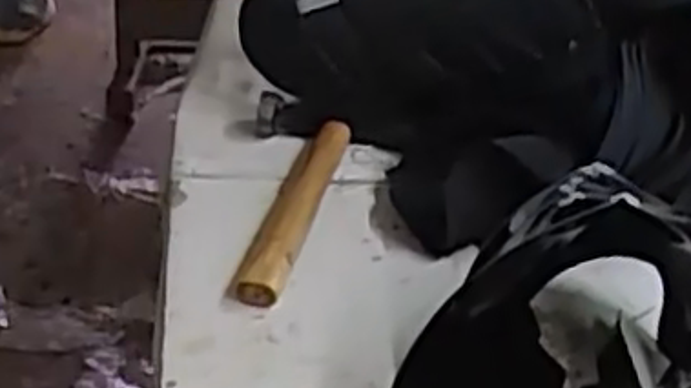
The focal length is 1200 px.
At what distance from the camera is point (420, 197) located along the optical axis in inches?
32.28

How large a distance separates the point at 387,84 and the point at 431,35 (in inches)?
2.02

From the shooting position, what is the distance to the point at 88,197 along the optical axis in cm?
217.7

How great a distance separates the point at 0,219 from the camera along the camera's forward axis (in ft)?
7.06

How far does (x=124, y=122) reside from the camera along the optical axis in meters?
2.44

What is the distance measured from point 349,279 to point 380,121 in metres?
0.19

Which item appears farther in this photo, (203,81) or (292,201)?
(203,81)

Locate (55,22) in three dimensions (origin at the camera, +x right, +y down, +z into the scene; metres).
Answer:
(-0.683, -0.404, 2.792)

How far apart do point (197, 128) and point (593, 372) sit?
386 mm

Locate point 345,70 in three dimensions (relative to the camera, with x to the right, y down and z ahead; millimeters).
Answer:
(0, -97, 933)

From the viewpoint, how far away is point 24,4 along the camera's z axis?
2668mm

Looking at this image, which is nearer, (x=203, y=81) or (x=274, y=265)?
(x=274, y=265)

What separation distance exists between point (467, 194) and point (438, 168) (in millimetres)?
32

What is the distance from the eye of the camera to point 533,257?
62.7cm

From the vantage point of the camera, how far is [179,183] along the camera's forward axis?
2.791 ft

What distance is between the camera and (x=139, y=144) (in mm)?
2587

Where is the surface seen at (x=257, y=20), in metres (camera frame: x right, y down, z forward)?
(-0.069, -0.136, 0.934)

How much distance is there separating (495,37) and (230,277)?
1.022 feet

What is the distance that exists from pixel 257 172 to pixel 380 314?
20.3 cm

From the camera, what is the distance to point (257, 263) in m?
0.74
